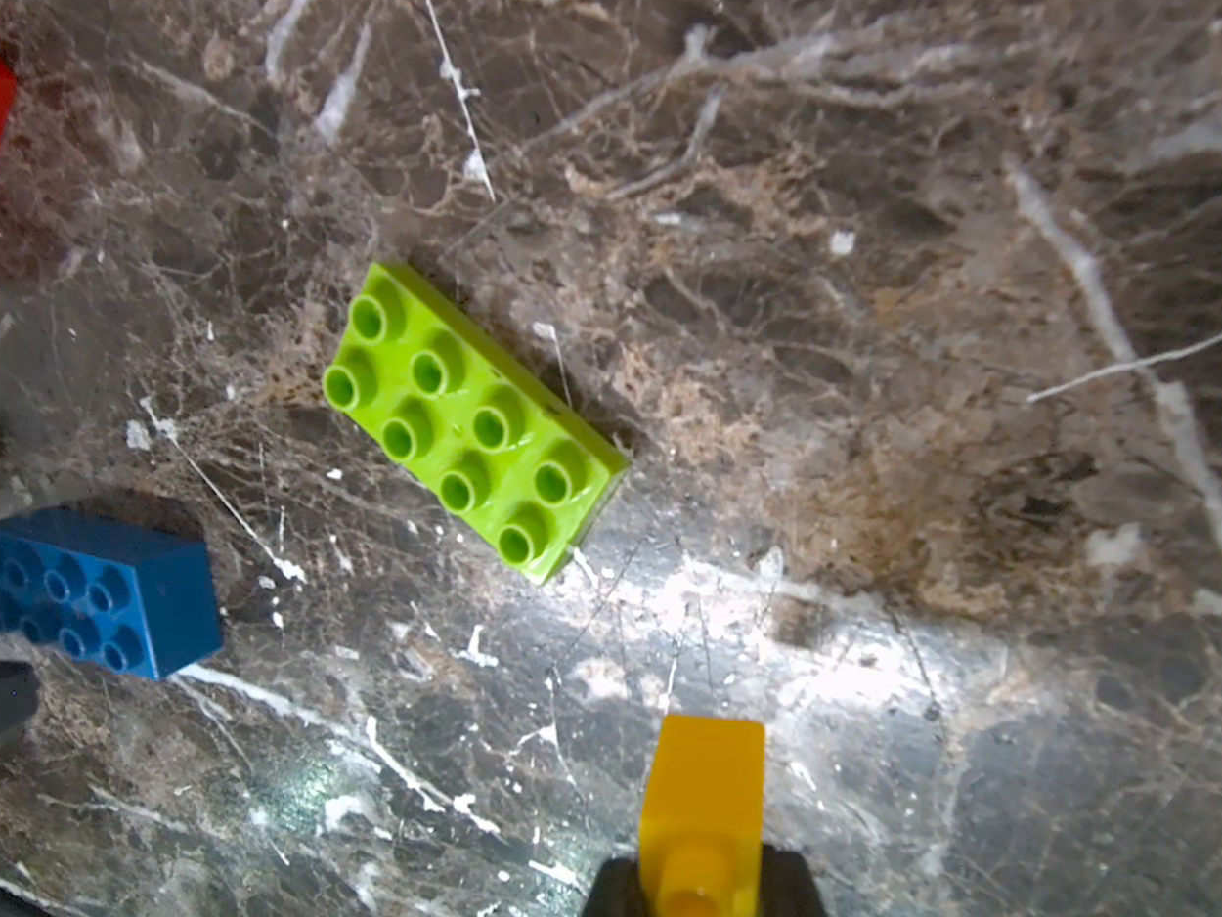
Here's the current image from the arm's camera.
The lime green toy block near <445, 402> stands 0.6 in high.
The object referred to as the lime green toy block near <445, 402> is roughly 2.4 in long.
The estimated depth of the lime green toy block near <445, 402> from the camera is 5.4 in.
